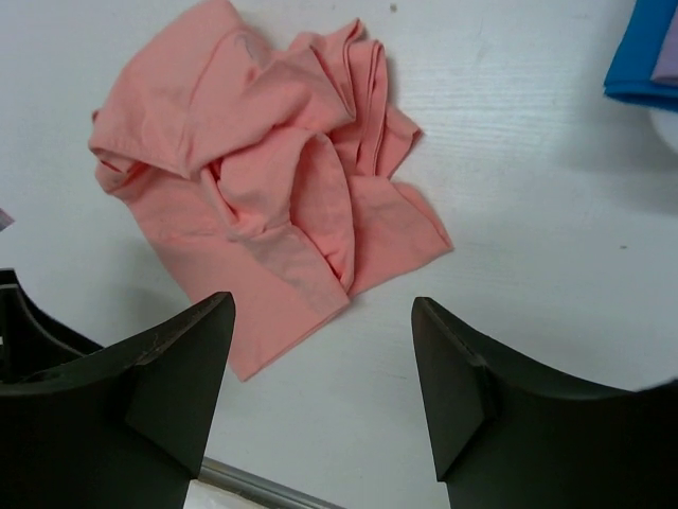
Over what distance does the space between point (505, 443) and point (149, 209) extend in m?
0.48

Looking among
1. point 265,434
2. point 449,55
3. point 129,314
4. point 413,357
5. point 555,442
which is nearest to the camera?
point 555,442

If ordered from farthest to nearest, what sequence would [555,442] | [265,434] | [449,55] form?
[265,434], [449,55], [555,442]

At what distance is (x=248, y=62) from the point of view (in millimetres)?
348

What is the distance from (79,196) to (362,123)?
381mm

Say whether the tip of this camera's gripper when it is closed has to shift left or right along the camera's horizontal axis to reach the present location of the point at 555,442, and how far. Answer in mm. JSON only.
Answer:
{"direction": "right", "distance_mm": 36}

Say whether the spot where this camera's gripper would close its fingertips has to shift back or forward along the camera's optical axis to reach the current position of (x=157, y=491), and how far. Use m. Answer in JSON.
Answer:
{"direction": "back", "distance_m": 0.056}

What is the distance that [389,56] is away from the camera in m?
0.36

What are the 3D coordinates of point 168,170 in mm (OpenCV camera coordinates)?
(-165, -88, 400)

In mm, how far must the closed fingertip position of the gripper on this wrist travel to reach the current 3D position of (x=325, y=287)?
251

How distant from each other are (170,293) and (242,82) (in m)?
0.26

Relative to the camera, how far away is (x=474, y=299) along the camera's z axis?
35.5 centimetres

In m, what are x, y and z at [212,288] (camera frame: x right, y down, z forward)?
(-0.139, 0.031, 0.455)

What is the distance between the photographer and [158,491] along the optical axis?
94mm

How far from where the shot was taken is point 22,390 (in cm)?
6.1

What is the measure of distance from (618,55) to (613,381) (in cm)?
24.1

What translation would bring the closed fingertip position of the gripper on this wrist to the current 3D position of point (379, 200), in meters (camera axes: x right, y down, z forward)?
(0.042, -0.069, 0.214)

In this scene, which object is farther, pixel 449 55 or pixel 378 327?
pixel 378 327

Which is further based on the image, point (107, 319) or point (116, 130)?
point (107, 319)

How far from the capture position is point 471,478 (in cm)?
8.9

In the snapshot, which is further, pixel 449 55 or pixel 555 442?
pixel 449 55

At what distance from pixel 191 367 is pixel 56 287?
557mm

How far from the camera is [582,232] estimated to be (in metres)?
0.32

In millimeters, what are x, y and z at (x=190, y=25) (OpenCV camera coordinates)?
(-138, -217, 380)

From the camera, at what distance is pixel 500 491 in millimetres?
77

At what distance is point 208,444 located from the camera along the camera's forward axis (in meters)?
0.49

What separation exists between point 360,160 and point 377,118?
39 mm
